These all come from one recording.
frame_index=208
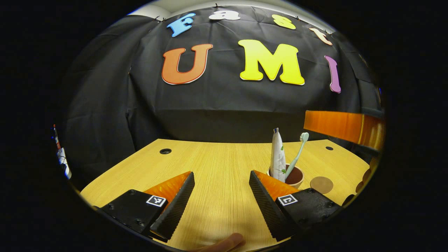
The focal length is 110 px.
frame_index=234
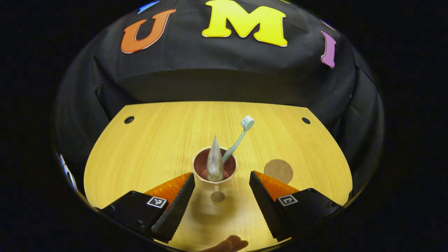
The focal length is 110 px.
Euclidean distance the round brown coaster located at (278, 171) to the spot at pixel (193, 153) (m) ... 0.23
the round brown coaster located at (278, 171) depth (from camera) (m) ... 0.25
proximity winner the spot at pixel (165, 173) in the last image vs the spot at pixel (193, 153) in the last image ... spot at pixel (165, 173) in the last image
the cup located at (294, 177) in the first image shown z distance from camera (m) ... 0.17
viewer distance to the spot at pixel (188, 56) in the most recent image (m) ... 0.31
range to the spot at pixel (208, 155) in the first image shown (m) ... 0.40
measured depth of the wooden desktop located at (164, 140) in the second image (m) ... 0.31
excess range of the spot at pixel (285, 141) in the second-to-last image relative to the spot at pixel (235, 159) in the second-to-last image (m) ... 0.14
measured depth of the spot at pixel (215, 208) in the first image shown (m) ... 0.17
